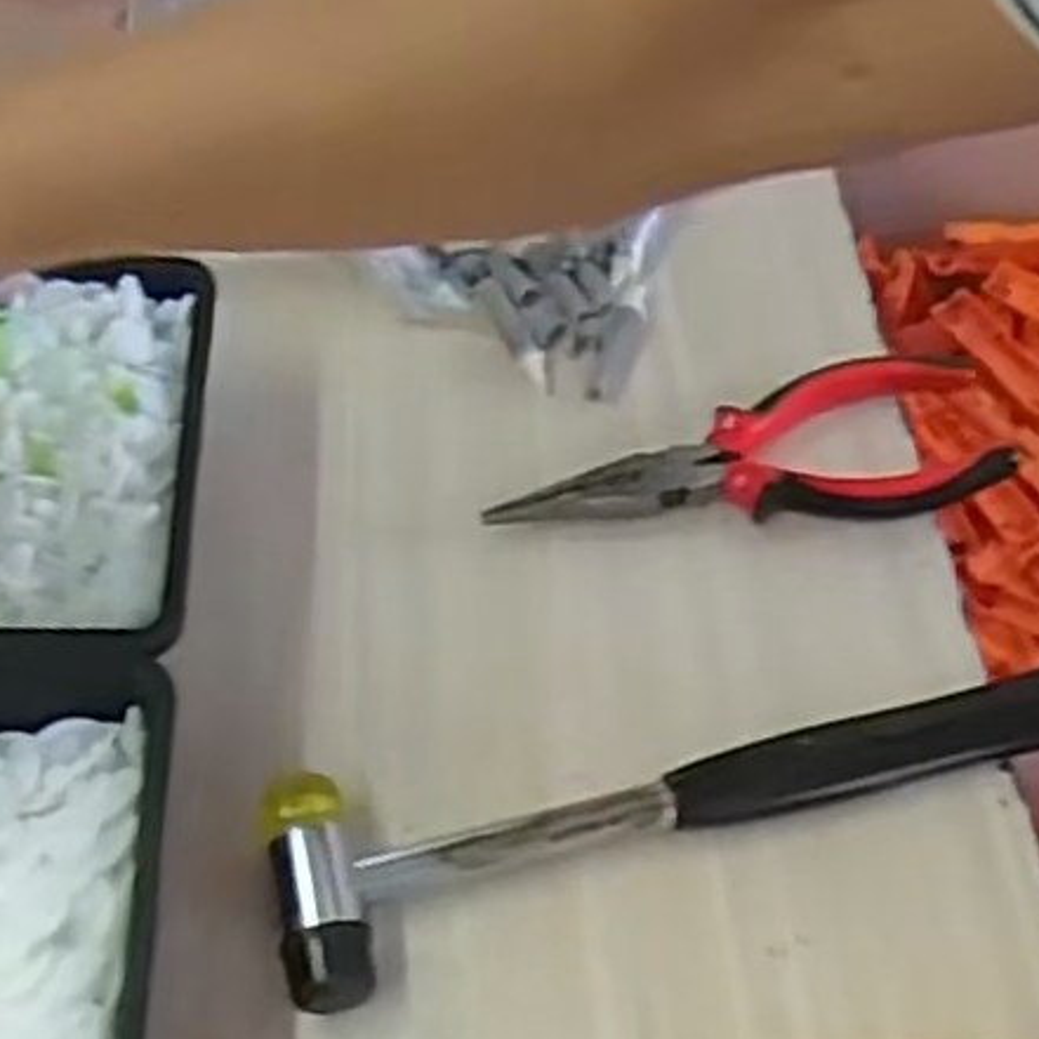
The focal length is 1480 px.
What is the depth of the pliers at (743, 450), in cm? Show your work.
Opposite edges: (517, 497), (996, 484)
Physical size across the line of sight ~ 15.1 cm
Apparent size = sqrt((996 - 517)**2 + (497 - 484)**2) = 479 px
Depth = focal length * physical size / apparent size = 1480 * 15.1 / 479 = 46.7 cm
